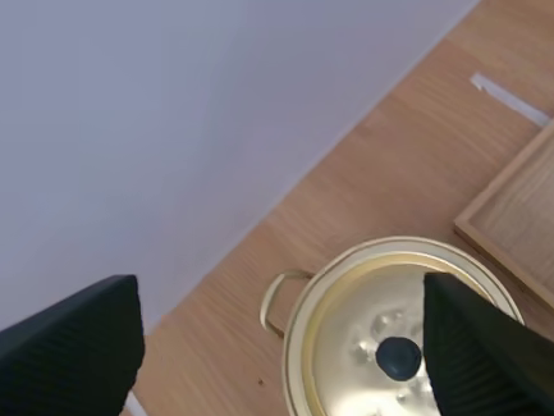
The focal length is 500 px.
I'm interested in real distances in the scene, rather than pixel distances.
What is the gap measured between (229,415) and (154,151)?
20.3 centimetres

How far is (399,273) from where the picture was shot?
0.296 metres

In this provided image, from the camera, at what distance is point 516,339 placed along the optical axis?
7.6 centimetres

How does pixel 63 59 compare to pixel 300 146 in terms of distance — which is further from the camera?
pixel 300 146

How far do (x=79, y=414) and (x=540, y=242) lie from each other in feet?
1.066

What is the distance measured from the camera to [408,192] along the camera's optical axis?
14.88 inches

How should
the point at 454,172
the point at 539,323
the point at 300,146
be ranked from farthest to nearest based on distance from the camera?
the point at 300,146 > the point at 454,172 > the point at 539,323

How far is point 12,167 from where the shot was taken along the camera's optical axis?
30.6 centimetres

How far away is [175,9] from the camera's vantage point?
0.298 metres

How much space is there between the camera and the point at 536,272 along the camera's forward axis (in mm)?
333

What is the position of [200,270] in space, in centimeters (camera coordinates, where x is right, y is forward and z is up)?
(-6.1, 41.8, -5.0)

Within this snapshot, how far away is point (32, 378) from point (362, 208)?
12.70 inches

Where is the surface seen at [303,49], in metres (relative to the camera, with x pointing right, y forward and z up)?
(0.023, 0.410, 0.133)

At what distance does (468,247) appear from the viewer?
0.356 m

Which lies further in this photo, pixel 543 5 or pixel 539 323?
pixel 543 5

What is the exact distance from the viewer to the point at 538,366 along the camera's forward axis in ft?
0.222

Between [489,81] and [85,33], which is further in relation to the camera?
[489,81]

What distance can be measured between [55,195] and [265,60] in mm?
180

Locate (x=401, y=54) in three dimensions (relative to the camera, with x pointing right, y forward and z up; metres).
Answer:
(0.105, 0.406, 0.130)

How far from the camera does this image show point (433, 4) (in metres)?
0.409

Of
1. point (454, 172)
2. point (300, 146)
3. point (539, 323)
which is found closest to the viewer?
point (539, 323)

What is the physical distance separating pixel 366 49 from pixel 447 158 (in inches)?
4.90

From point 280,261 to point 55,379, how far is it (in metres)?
0.313
